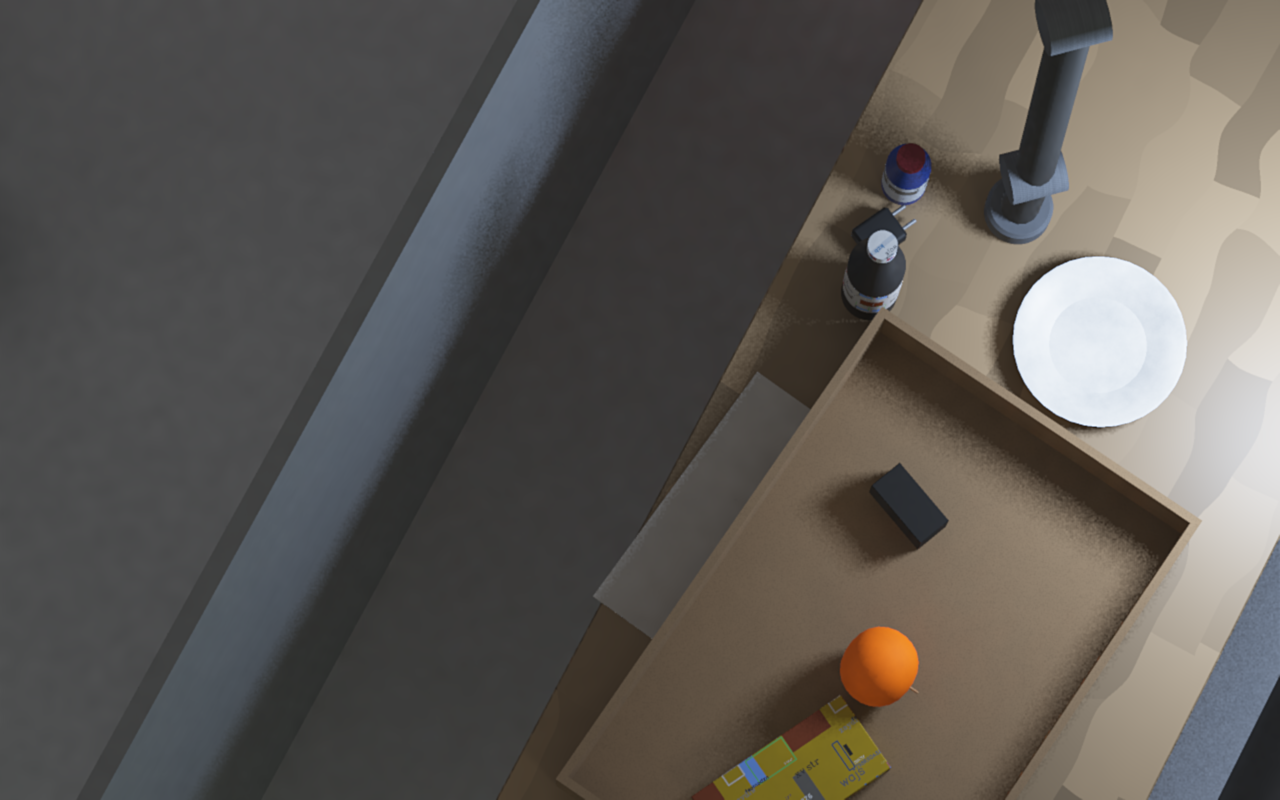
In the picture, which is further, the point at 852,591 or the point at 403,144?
the point at 403,144

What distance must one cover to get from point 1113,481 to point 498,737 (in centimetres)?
101.2

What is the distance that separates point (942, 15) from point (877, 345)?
37.1 cm

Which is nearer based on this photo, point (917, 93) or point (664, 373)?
point (917, 93)

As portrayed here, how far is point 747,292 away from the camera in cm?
528.7

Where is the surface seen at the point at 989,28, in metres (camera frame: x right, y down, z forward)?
(0.376, -0.400, 4.618)

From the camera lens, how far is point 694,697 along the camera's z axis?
4478 millimetres

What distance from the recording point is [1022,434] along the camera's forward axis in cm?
453.3

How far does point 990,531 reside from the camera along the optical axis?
14.808 feet

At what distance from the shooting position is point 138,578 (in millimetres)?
5216

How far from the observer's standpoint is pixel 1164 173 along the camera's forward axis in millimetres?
4590

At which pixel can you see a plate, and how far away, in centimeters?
(1099,341), 455.1 centimeters

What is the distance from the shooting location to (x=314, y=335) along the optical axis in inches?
207.60

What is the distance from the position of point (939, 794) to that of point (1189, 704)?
280 mm

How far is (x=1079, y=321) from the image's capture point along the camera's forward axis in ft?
14.943

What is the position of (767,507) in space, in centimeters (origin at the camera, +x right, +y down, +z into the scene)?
(13.4, 11.3, 451.6)

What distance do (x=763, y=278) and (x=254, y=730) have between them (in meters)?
0.924
